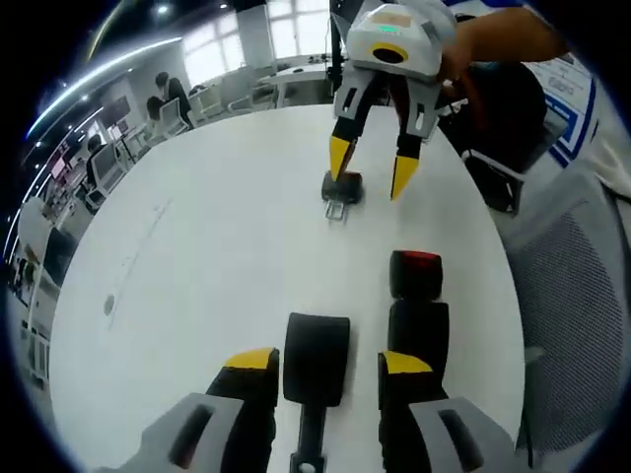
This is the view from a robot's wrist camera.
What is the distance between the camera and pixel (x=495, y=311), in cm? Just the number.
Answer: 16.6
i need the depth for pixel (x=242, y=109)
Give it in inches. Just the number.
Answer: 67.2
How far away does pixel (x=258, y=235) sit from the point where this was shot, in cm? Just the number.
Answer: 24.6
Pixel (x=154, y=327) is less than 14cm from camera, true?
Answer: no
